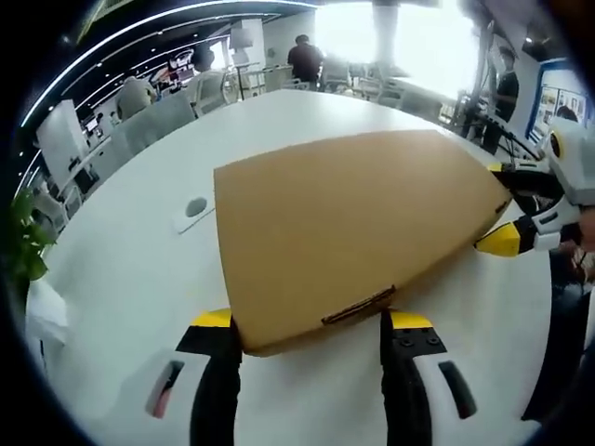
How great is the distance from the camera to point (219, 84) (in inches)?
63.11

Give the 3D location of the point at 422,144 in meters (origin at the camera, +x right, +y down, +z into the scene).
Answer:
(0.130, -0.094, 0.182)

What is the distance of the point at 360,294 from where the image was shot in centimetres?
9.3

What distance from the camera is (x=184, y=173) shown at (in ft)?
1.16

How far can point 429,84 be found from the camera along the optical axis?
1.50 metres

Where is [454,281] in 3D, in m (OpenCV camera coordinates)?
(0.173, 0.064, 0.180)

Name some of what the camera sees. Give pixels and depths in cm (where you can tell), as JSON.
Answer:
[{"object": "white table", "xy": [130, 279]}, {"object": "shoe box", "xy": [353, 232], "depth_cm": 11.6}]

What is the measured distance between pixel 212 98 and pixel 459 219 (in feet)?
7.94

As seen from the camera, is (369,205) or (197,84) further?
(197,84)

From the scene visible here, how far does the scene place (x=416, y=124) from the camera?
48.7 cm

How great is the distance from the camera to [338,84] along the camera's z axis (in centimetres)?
294.1

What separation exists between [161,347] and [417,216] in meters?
0.28

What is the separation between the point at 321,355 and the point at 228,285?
0.11 meters

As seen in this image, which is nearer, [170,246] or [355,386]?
[355,386]

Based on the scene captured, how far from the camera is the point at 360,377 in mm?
131

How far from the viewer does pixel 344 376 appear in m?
0.13

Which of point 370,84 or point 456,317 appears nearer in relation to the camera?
point 456,317

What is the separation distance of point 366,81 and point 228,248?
3503 millimetres
